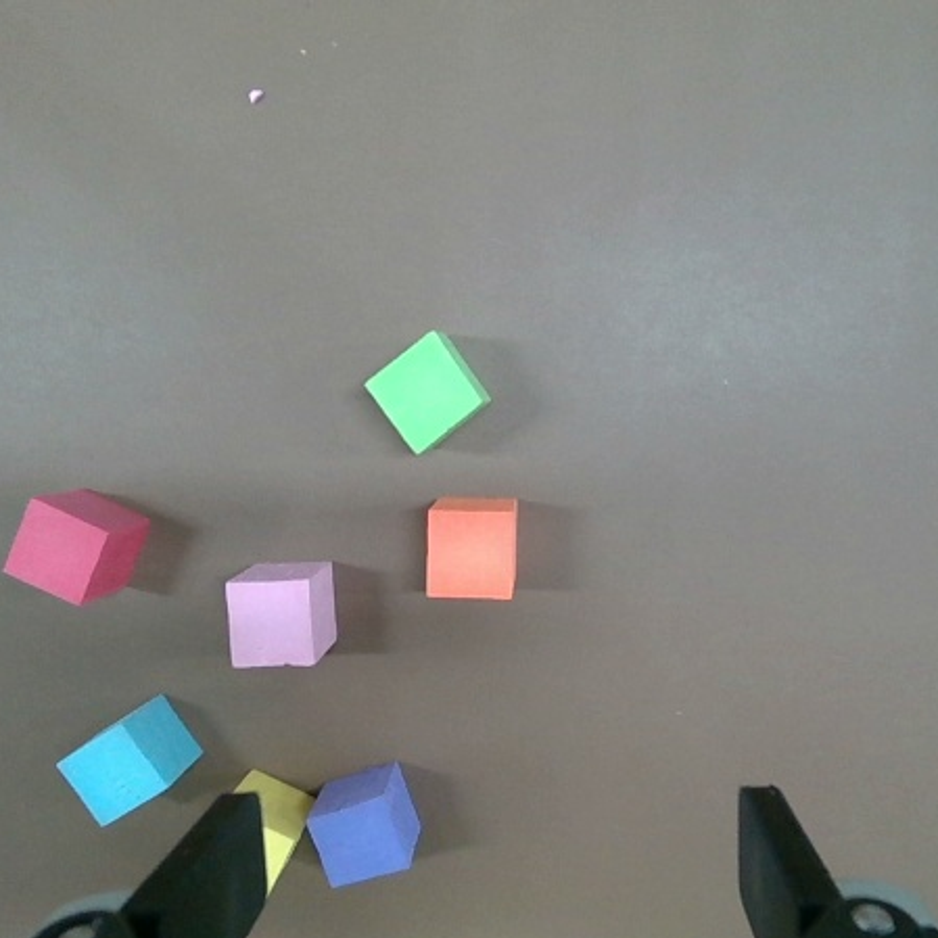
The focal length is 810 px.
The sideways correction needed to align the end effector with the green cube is 70 millimeters left.
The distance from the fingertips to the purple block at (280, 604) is 442 millimeters.
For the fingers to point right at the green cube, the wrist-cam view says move up.
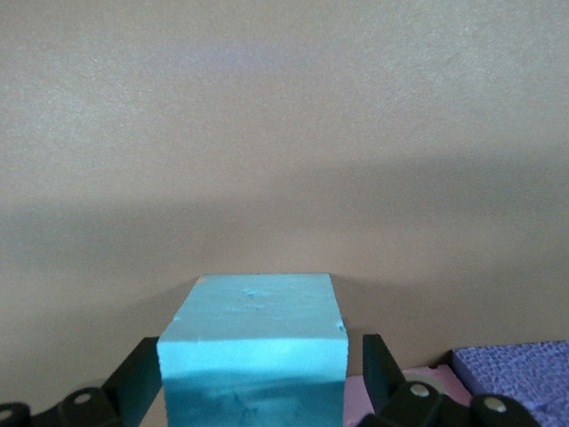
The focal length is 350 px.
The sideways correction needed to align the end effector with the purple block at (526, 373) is 121 millimeters right.
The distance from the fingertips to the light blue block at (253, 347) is 58 millimeters.
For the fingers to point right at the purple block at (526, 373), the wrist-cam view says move down.
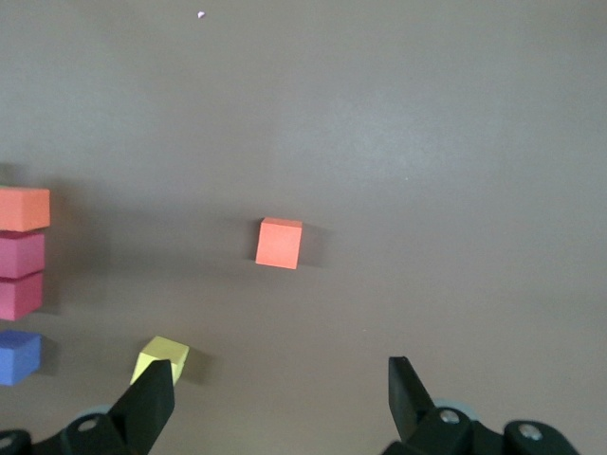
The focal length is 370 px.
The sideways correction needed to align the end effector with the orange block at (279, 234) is 24 millimeters left.
